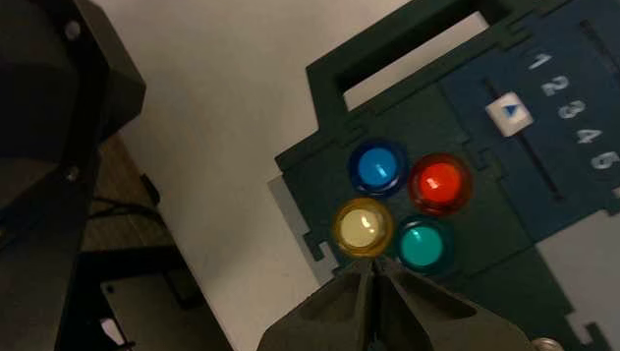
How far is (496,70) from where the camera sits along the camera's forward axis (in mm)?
213

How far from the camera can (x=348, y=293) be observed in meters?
0.103

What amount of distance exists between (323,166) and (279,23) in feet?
0.554

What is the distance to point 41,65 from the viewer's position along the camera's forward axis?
0.720 ft

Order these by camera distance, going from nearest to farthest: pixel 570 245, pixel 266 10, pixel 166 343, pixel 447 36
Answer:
1. pixel 570 245
2. pixel 447 36
3. pixel 266 10
4. pixel 166 343

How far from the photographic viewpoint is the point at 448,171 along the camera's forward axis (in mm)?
207

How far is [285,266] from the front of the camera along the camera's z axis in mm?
324

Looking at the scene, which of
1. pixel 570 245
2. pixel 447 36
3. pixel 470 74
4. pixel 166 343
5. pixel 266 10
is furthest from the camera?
pixel 166 343

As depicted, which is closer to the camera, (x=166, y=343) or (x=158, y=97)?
(x=158, y=97)

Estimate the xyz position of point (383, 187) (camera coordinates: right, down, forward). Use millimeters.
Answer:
(39, 6, 219)

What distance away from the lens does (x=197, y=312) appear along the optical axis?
0.562 meters

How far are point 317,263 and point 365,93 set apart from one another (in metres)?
0.149

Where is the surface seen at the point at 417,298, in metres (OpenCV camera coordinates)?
(0.026, 0.029, 0.097)

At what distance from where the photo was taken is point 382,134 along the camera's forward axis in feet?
0.747

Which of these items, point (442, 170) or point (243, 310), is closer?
point (442, 170)

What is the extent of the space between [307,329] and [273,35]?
307 millimetres

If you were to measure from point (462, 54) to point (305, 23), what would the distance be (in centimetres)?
16.1

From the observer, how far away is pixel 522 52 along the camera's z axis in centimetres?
21.1

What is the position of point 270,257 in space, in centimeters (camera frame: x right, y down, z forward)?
(-3.0, 6.4, 32.8)

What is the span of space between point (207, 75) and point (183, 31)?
0.155 ft

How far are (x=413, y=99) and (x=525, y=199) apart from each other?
78mm

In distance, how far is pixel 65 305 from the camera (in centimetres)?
24.7

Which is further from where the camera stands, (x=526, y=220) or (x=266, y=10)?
(x=266, y=10)
